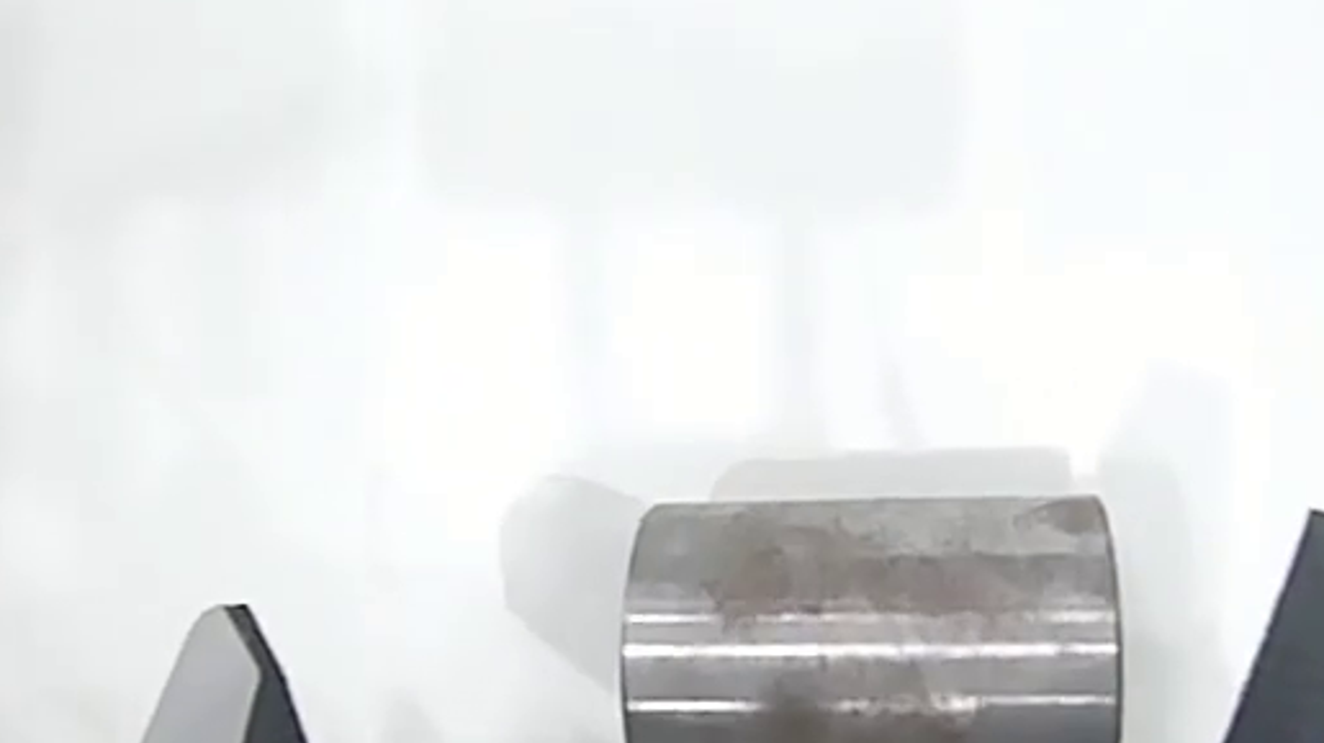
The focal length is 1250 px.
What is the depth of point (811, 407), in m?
0.15
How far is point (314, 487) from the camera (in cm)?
16.3
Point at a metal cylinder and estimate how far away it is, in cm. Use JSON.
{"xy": [921, 659], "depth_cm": 12.3}
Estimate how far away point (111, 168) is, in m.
0.15
